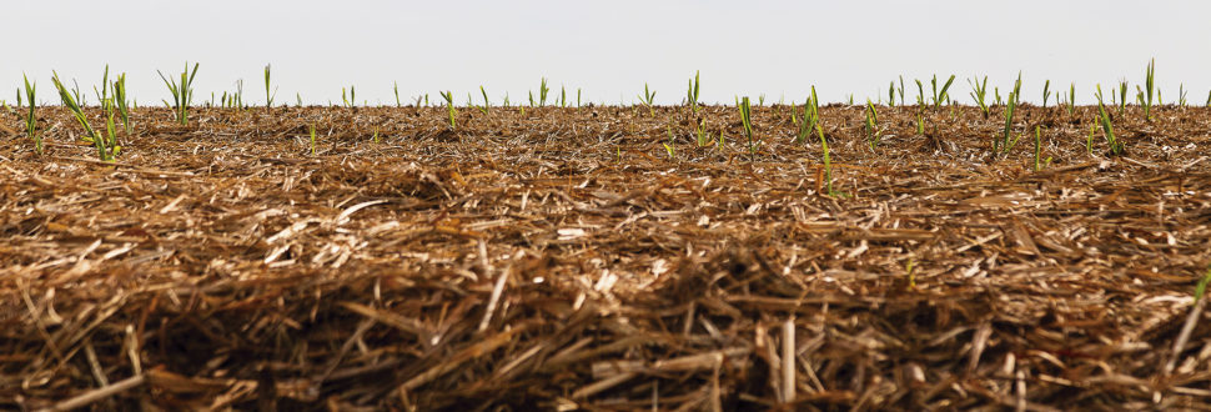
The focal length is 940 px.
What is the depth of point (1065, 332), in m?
0.884
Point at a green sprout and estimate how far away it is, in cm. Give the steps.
Position in the image: (83, 120)
Opposite edges: (51, 71), (112, 160)
Size in the image = √((112 − 51)² + (160 − 71)²) = 108 px
Actual size ≈ 20.0 cm
Depth = focal length × actual size ÷ size in the image = 940 × 20.0 ÷ 108 = 174.1 cm
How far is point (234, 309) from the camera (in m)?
0.864
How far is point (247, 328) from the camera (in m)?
0.862
